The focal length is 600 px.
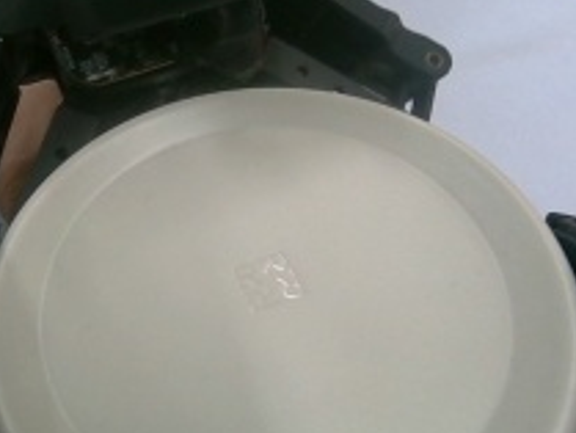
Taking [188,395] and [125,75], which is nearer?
[188,395]

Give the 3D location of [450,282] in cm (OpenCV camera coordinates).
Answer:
(2.1, 0.9, 8.1)

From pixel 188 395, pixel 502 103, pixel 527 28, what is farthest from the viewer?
pixel 527 28

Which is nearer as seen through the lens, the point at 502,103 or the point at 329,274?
the point at 329,274

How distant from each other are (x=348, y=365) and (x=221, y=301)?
18mm

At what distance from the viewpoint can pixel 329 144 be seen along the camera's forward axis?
3.64 inches

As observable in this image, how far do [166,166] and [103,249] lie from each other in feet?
0.053

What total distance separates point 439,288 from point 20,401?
0.054m

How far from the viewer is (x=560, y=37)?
0.440 m

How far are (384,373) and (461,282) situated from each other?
0.017m

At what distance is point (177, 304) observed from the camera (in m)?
0.077

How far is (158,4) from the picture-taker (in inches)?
4.61

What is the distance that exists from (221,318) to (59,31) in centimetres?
8.5

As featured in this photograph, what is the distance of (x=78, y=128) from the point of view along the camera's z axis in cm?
13.3

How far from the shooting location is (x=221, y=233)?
83mm

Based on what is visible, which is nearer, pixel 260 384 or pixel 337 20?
pixel 260 384

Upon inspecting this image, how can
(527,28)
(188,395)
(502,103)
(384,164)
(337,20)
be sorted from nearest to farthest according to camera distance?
1. (188,395)
2. (384,164)
3. (337,20)
4. (502,103)
5. (527,28)

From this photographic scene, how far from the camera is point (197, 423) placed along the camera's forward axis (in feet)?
0.224

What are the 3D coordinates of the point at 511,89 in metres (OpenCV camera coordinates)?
(0.139, -0.080, 0.397)

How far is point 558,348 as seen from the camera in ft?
0.248

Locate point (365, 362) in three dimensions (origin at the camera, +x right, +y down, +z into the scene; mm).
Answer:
(9, 18, 74)

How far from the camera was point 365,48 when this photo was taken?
156 millimetres
